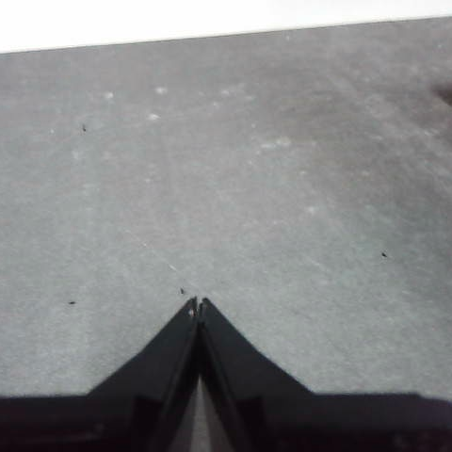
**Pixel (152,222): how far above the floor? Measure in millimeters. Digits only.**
0

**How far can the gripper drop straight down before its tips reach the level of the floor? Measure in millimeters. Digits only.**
111

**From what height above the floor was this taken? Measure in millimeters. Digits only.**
218

